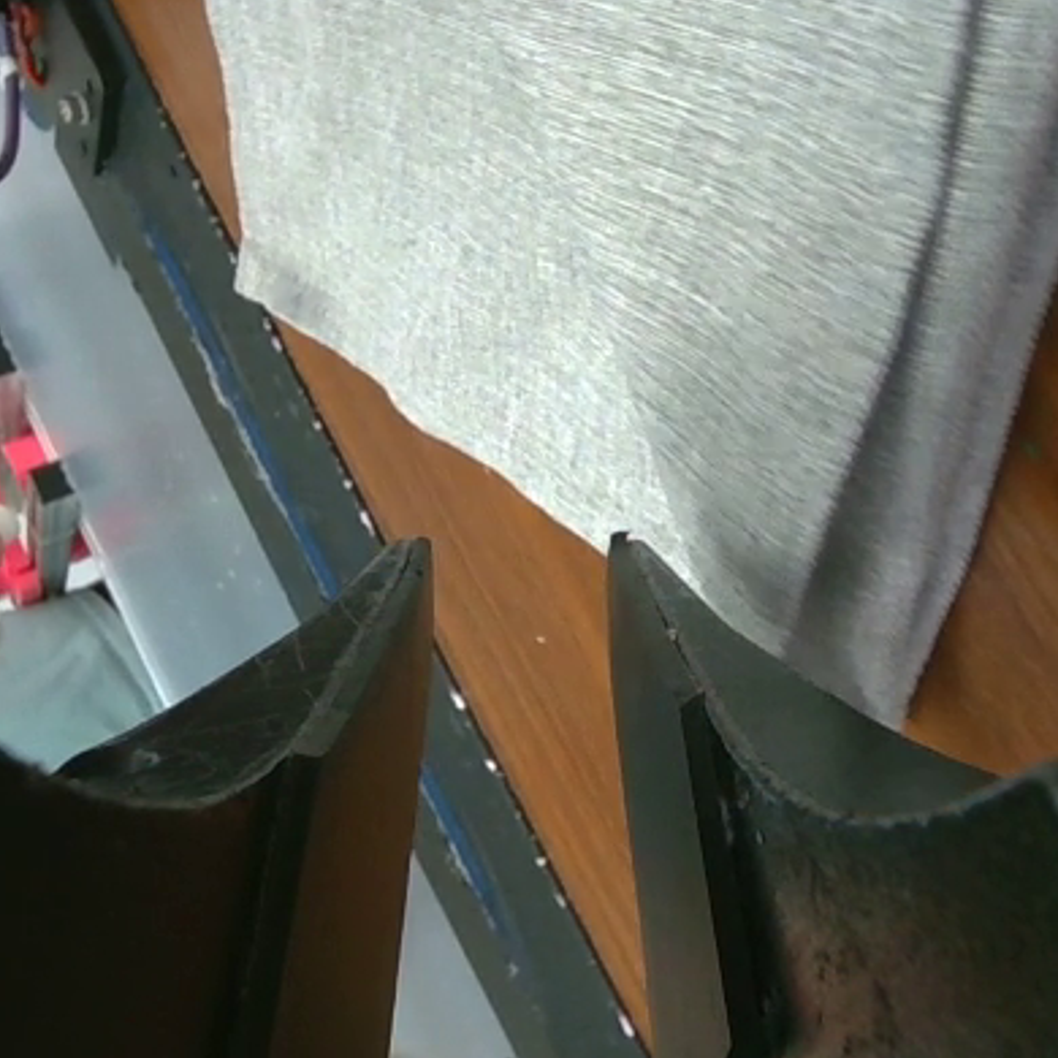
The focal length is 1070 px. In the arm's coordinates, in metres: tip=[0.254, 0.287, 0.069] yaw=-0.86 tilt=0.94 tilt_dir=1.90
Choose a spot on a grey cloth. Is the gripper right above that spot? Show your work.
Grey cloth: at (671, 101)
Where the gripper would land: (734, 449)
Offset right in the picture ≈ -0.022 m
Offset up in the picture ≈ 0.052 m
Picture right, in the arm's axes = (cos(yaw), sin(yaw)) = (cos(-0.86), sin(-0.86)) = (0.652, -0.758)
Picture up, in the arm's axes = (-sin(yaw), cos(yaw)) = (0.758, 0.652)
Move = offset right × picture right + offset up × picture up = -0.022 × (0.652, -0.758) + 0.052 × (0.758, 0.652) = (0.025, 0.051) m
New position = tip + move = (0.254, 0.287) + (0.025, 0.051) = (0.279, 0.338) m
Length of the move = √(0.025² + 0.051²) = 0.057 m
Lined up (within 0.02 m)? 0.057 ≥ 0.02, so no
